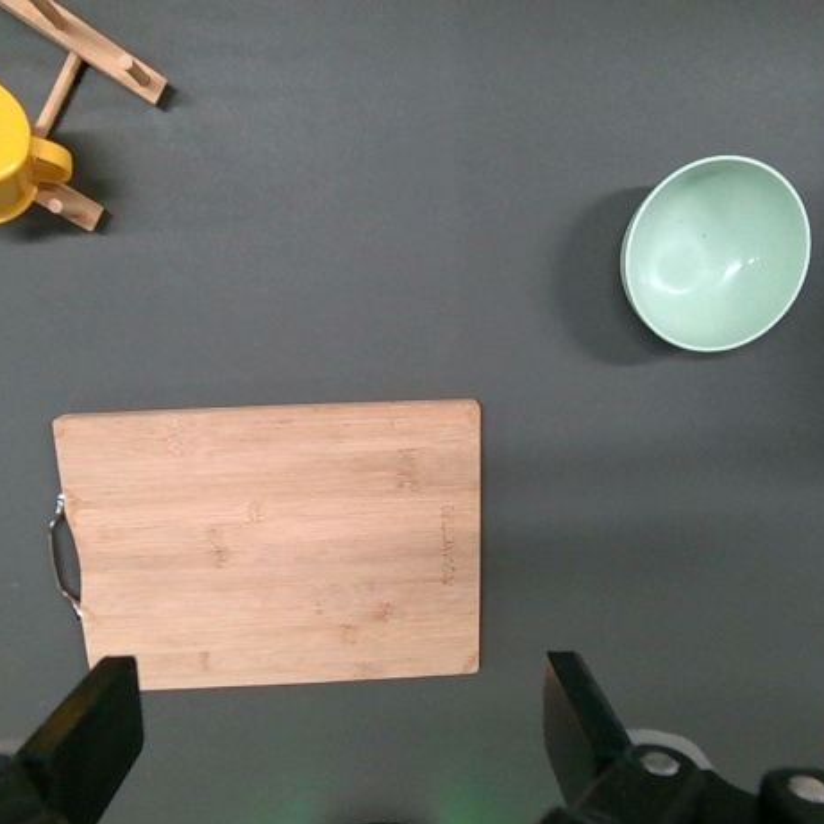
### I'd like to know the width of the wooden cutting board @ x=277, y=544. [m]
0.327m.

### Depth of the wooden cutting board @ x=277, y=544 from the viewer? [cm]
56.5cm.

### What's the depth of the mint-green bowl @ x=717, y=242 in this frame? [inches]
20.9in.

